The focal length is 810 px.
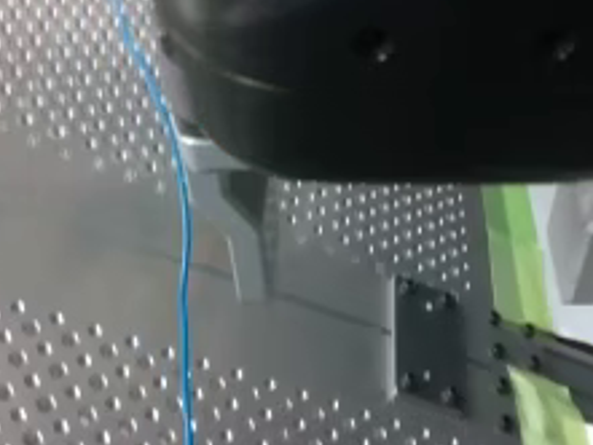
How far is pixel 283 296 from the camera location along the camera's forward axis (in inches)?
20.25

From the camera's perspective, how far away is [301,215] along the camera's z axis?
574 mm

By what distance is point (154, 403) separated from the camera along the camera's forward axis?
428mm

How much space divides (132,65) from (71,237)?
18.1 cm

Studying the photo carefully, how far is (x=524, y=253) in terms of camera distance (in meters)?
0.651

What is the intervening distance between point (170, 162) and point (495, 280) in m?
0.256

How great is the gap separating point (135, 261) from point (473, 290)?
0.250 meters

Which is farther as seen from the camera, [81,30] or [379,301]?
[81,30]

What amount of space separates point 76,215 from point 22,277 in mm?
58

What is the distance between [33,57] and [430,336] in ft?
1.077

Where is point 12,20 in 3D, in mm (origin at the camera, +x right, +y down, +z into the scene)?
(-197, -141, 591)

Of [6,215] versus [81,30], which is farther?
[81,30]

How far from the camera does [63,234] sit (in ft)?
1.573

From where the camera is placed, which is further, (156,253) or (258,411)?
(156,253)

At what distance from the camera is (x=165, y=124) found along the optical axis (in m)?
0.582

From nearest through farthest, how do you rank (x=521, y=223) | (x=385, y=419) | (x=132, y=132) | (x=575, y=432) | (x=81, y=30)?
(x=385, y=419) < (x=575, y=432) < (x=132, y=132) < (x=81, y=30) < (x=521, y=223)

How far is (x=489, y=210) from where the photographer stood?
67.4 centimetres

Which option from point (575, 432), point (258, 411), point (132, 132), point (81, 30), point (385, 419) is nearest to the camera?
point (258, 411)

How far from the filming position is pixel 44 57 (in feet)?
1.896

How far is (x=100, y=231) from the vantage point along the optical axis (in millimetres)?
491

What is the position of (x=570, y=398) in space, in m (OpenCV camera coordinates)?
(0.190, 0.122, 0.553)

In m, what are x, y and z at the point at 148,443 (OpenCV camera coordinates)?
(-0.073, 0.110, 0.411)

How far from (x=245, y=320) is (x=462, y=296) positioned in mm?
178
